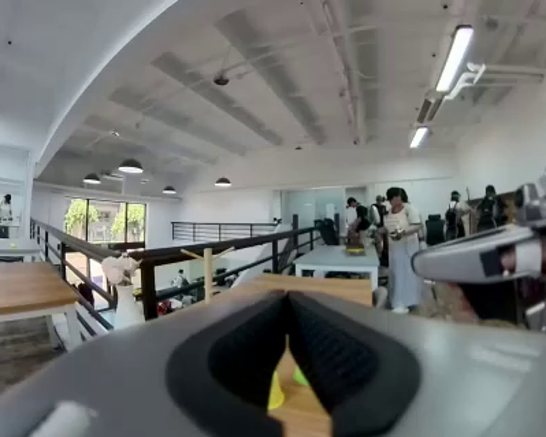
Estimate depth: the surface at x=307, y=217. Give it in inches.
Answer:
About 260 inches.
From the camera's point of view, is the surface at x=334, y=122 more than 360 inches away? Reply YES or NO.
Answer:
NO
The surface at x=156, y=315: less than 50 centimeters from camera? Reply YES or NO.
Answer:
NO
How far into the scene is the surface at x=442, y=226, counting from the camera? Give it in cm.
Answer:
About 448 centimeters from the camera.
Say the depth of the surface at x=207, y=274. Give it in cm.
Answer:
Looks like 56 centimeters.
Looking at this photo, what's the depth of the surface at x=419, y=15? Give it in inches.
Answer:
I'd estimate 56 inches.
